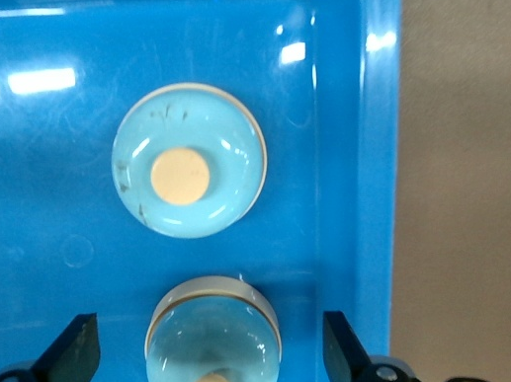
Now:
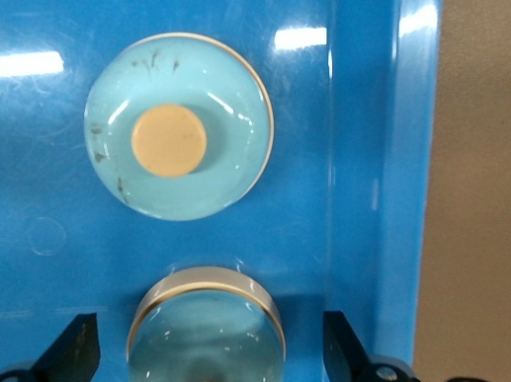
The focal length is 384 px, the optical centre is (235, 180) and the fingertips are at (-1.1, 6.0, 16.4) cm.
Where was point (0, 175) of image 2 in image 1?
[39, 199]
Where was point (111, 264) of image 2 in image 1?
[131, 274]
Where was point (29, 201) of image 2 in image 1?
[63, 222]
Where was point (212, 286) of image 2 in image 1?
[217, 293]
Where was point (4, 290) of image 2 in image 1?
[41, 299]
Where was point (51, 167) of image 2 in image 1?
[82, 191]
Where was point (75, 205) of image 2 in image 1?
[102, 224]
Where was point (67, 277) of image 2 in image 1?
[94, 287]
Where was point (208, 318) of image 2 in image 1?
[214, 320]
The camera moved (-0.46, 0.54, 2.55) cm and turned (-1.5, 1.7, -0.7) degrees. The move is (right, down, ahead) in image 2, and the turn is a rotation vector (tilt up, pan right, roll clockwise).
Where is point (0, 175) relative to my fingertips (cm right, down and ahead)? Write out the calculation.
Match in image 1: (39, 199)
Lens distortion: small
With the camera's turn undone = (39, 199) rotated by (1.5, -1.7, 0.7) degrees = (24, 187)
Parallax in x = 24 − 0 = 24 px
Pixels from centre = 24 − 235 = -211 px
Depth = (focal length × move right − pixels from centre × move ahead) / parallax = (384 × (-0.46) − (-211) × 2.55) / 24 = (-176.64 − (-538.05)) / 24 = 361.41 / 24 = 15.1 cm
Right of the camera = (x − centre x) × depth / focal length = (0 − 235) × 15.1 / 384 = -9.2 cm
Down from the camera = (y − centre y) × depth / focal length = (175 − 180) × 15.1 / 384 = -0.2 cm
From the fingertips = (right, down, depth) − fingertips = (-9.2, -0.2, 15.1) − (-1.1, 6.0, 16.4) = (-8.1, -6.2, -1.3) cm
Would closing now pinch that exact spot? no
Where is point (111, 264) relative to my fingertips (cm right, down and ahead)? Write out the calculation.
Match in image 1: (131, 274)
Lens distortion: small
With the camera's turn undone = (131, 274) rotated by (1.5, -1.7, 0.7) degrees = (118, 263)
Parallax in x = 118 − 111 = 7 px, too small to triangulate
Depth ≈ 15.5 cm
Right of the camera = (x − centre x) × depth / focal length = (111 − 235) × 15.5 / 384 = -5.0 cm
Down from the camera = (y − centre y) × depth / focal length = (264 − 180) × 15.5 / 384 = 3.4 cm
From the fingertips = (right, down, depth) − fingertips = (-5.0, 3.4, 15.5) − (-1.1, 6.0, 16.4) = (-3.9, -2.6, -0.9) cm
Would closing now pinch that exact spot? no
